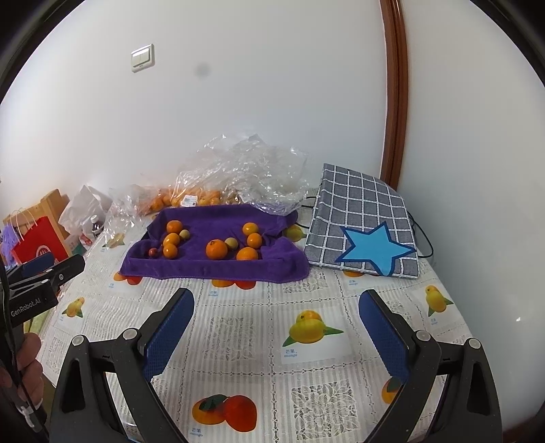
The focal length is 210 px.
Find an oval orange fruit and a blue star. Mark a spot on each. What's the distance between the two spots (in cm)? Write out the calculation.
Oval orange fruit: at (216, 248), depth: about 39.2 cm
Blue star: at (373, 246), depth: about 39.5 cm
Gap across the image: about 31.3 cm
Depth gap = 39.5 - 39.2 = 0.3 cm
Total distance = sqrt(gap across the image^2 + depth gap^2) = sqrt(31.3^2 + 0.3^2) = 31.3 cm
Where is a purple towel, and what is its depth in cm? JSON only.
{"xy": [281, 263], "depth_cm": 35.6}
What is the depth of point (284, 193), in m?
0.521
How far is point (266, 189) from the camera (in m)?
0.538
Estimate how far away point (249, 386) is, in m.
0.215
